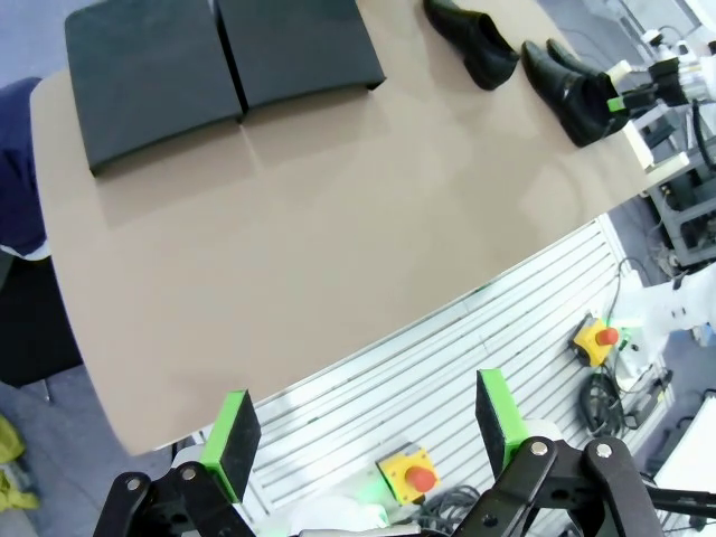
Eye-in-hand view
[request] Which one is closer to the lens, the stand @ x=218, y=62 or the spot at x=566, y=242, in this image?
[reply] the stand @ x=218, y=62
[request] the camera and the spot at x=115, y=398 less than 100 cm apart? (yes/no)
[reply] yes
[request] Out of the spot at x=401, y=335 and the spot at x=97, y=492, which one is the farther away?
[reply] the spot at x=97, y=492
